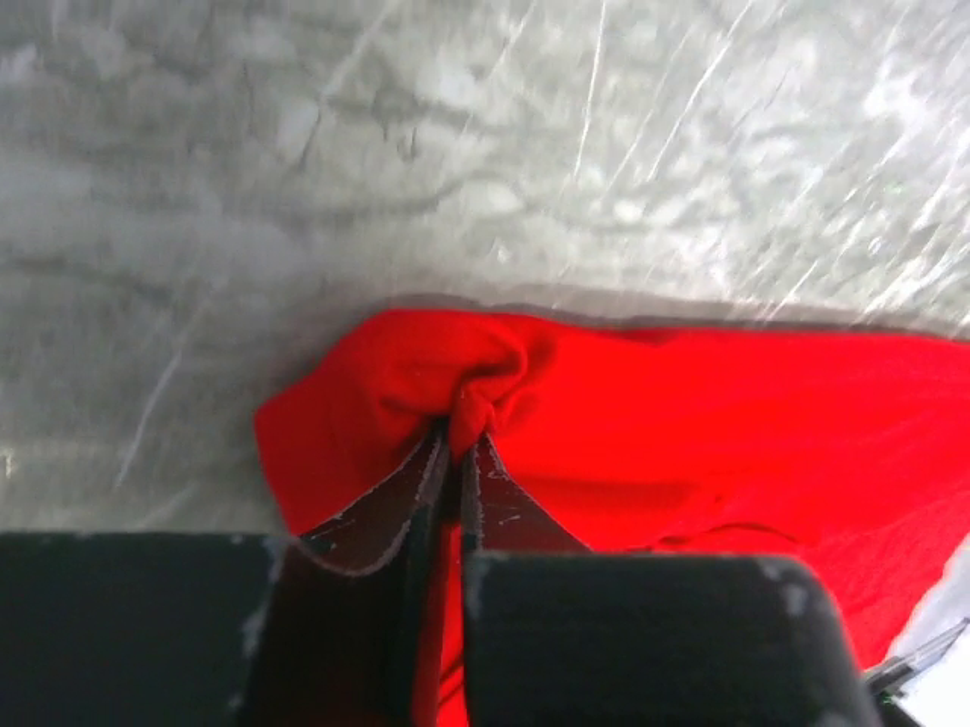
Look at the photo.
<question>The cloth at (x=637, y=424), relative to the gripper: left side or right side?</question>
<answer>Right</answer>
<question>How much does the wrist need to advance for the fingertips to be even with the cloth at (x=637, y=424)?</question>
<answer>2.6 cm</answer>
